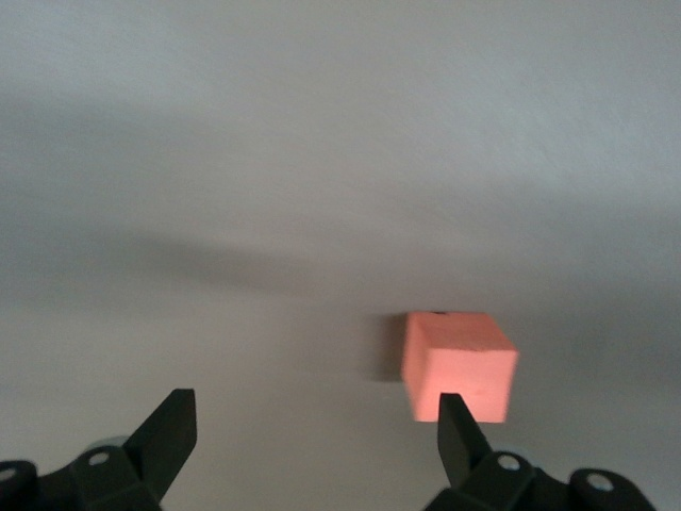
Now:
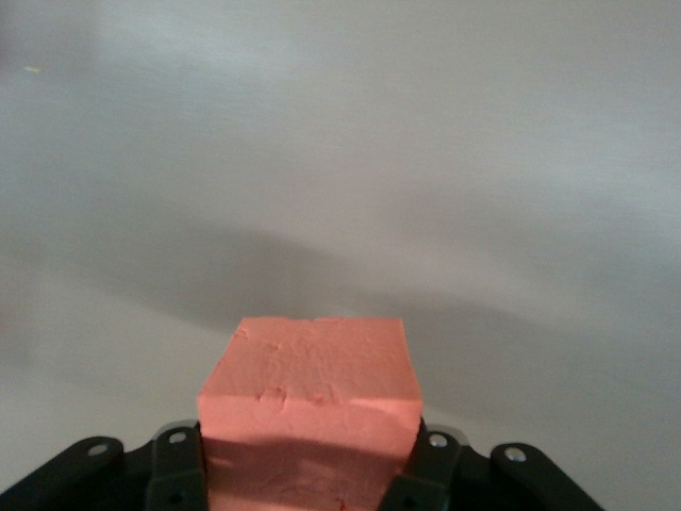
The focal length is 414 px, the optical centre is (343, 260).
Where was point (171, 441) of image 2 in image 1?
on the gripper
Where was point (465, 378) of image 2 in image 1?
[234, 212]
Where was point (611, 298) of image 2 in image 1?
[335, 113]
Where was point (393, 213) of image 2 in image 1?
[126, 61]
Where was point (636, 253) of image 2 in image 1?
[343, 67]
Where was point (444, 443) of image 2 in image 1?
on the gripper
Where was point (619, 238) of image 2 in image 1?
[326, 55]
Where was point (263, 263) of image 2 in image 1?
[19, 130]
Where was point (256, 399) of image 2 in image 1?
moved
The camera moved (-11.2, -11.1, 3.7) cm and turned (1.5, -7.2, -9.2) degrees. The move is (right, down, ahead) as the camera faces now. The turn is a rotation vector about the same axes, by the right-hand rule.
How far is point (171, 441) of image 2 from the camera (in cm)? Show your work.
In image 1: it moves with the camera, so can't triangulate
Depth by eye ≈ 11.2 cm
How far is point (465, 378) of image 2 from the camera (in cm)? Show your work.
In image 1: (234, 212)
Lens distortion: small
Without the rotation = (234, 212) rotated by (-1.5, 7.2, 9.2) degrees = (296, 212)
Shift in x = 296 - 465 = -169 px
Pixels from centre = 296 - 343 = -47 px
Depth = (focal length · move right - pixels from centre · move ahead) / shift = (414 · (-11.2) - (-47) · 3.7) / (-169) = (-4636.8 - (-173.9)) / (-169) = -4462.9 / (-169) = 26.4 cm
